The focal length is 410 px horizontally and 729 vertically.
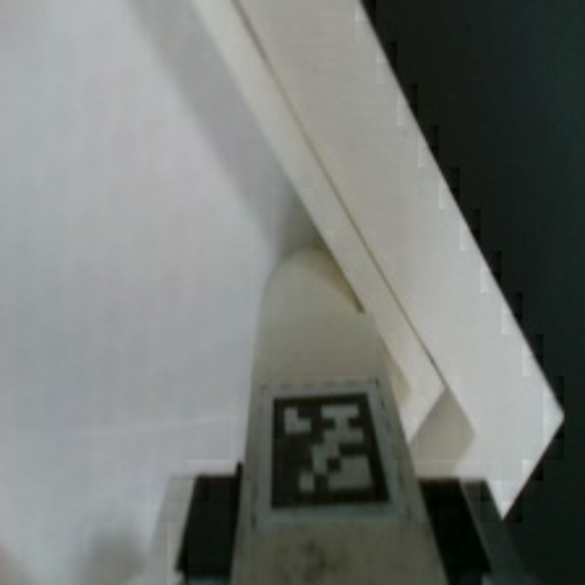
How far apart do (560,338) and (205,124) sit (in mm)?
132

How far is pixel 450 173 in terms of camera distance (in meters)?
0.137

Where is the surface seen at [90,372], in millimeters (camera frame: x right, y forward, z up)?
(-69, 139, -16)

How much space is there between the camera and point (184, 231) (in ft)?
0.435

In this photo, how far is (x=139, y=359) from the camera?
0.139 m

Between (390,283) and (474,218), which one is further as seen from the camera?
(474,218)

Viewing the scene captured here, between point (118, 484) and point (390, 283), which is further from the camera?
point (118, 484)

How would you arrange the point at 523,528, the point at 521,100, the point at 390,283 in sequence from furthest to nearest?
the point at 523,528 > the point at 521,100 > the point at 390,283

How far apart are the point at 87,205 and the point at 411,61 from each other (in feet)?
0.342

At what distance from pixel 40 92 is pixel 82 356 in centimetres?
4.8

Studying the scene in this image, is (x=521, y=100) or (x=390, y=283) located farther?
(x=521, y=100)

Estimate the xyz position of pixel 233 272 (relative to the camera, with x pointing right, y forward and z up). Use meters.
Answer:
(-0.021, 0.136, 0.003)

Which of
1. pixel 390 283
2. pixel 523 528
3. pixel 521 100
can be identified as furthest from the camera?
pixel 523 528

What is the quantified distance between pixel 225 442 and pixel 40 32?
0.300 ft

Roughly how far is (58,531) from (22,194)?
0.226 ft

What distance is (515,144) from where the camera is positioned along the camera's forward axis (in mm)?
137

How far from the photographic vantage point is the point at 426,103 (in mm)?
132

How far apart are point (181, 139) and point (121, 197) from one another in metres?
0.022

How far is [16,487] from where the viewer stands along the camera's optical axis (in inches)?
5.68

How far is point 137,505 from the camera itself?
0.149 meters

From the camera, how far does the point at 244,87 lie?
0.333ft

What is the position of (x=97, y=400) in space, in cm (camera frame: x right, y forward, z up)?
(-6.8, 14.1, -2.2)

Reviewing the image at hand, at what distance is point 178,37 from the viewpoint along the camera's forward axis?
0.122m
